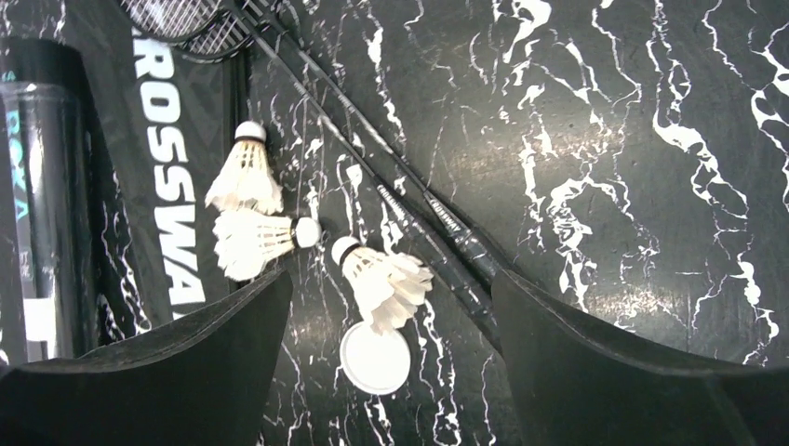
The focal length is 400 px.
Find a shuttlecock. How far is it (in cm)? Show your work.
Location: (256, 236)
Edge pixels: (215, 248), (320, 233)
Size in pixels = √((320 − 215)² + (248 − 233)²) = 106 px
Physical size ≈ 8.8 cm
Distance = focal length × physical size / size in pixels = 400 × 8.8 / 106 = 33.2 cm
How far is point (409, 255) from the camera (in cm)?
32.0
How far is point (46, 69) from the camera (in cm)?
41.5
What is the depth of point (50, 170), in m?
0.417
